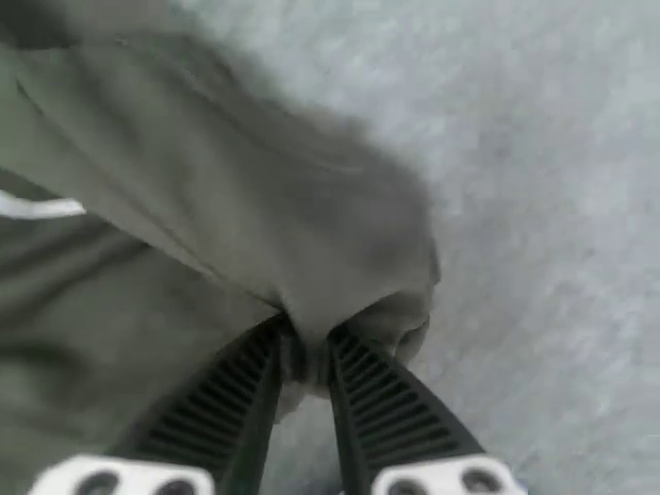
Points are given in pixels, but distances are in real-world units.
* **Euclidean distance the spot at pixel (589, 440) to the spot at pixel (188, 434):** 25 centimeters
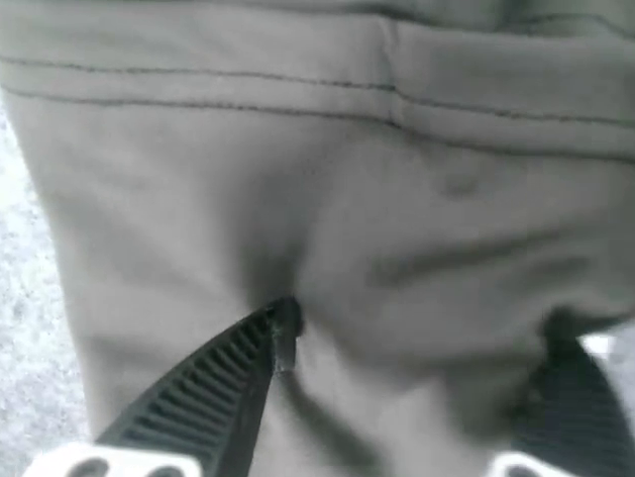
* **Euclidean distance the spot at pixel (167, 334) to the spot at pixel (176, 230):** 3 centimeters
